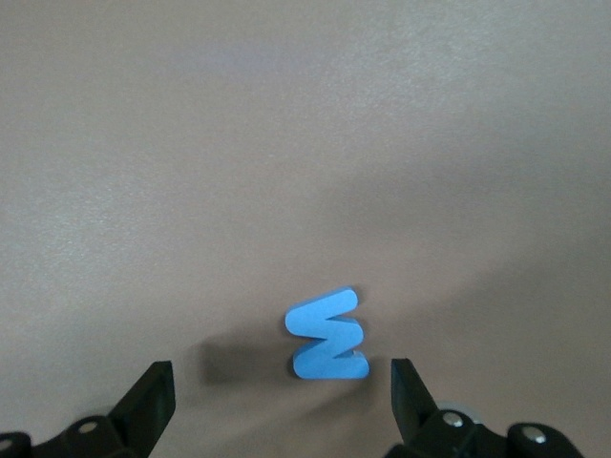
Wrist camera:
Is the blue m-shaped letter found on the right side of the jaws from the camera's view? Write 1 for yes and 0 for no. Answer: 1
how far away is the blue m-shaped letter from the camera in this shot
Answer in centimetres. Answer: The depth is 15.8 cm.
Along the tool's up/down axis, how far is the blue m-shaped letter from the gripper's pointing line, in centimetres? Answer: I'd say 0.6 cm up.
